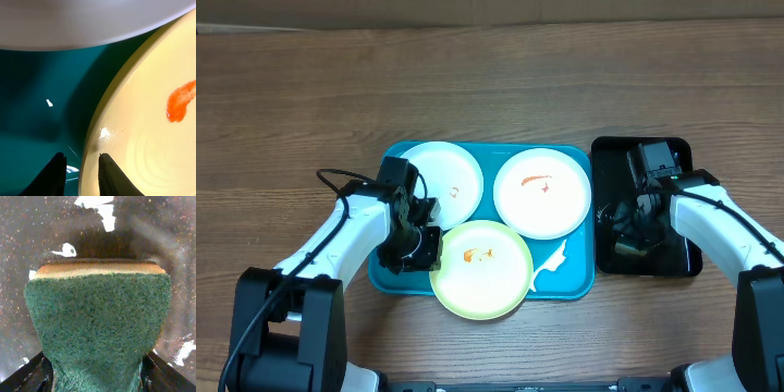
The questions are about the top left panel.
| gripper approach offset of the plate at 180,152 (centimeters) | 3.6 |
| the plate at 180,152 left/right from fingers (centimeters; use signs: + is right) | +7.8 |
